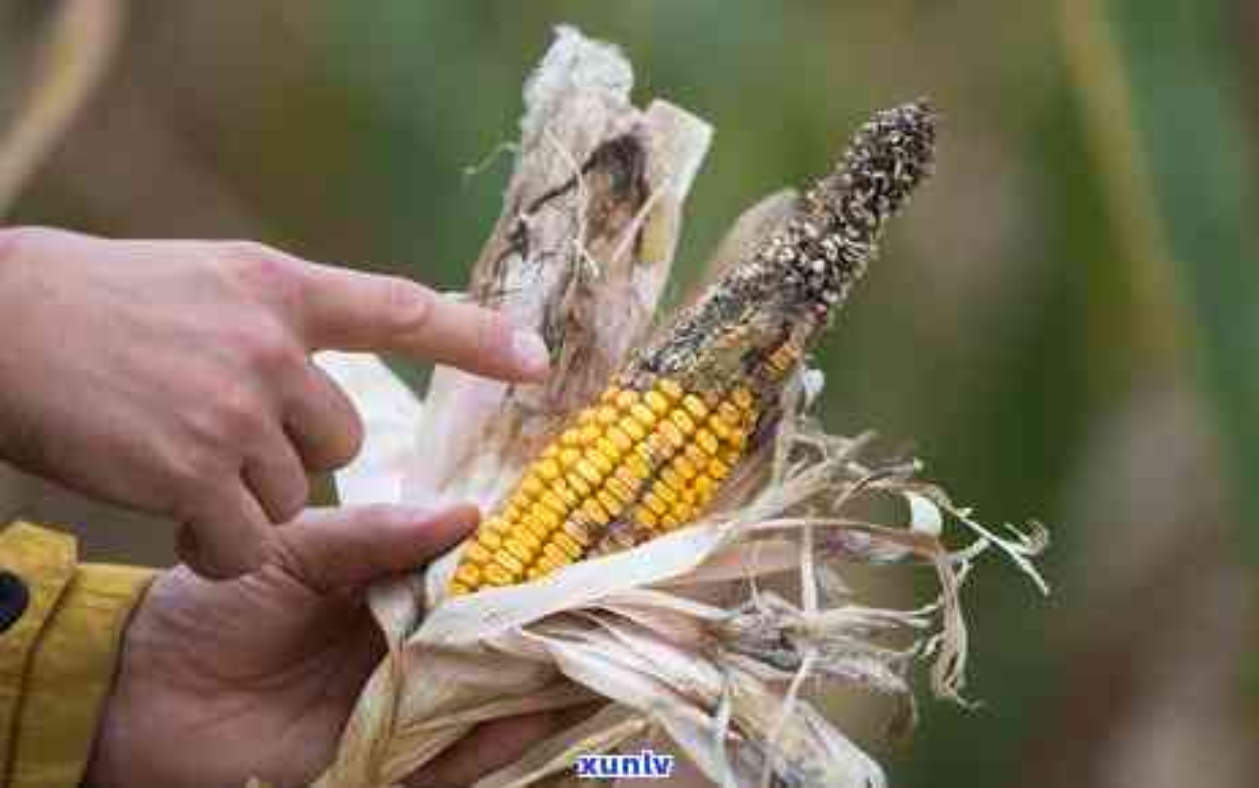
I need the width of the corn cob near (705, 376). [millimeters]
36 mm.

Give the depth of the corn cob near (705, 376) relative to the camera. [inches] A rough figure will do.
36 in.

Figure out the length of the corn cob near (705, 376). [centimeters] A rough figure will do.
18 cm.

